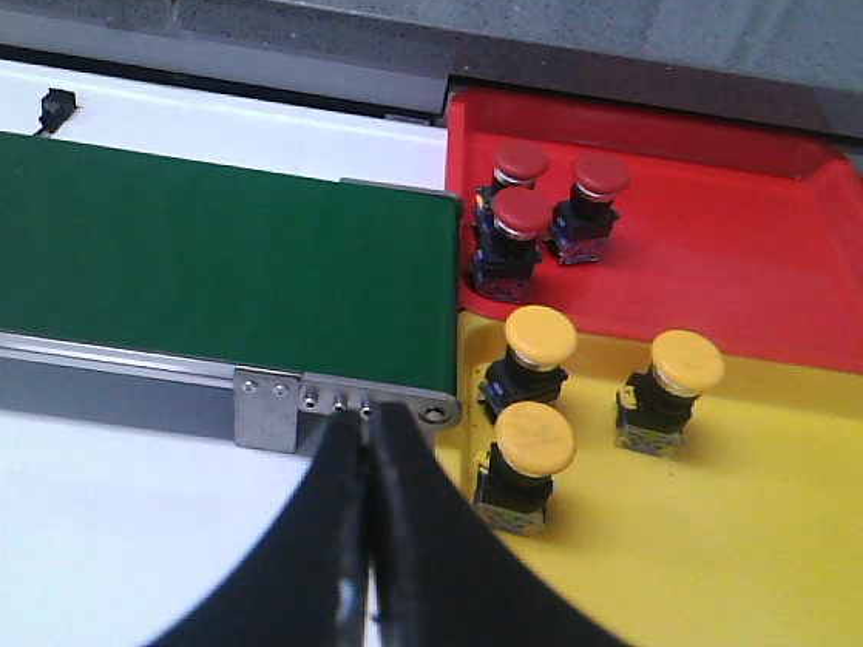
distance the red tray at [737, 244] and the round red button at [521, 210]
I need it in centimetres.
21.5 cm

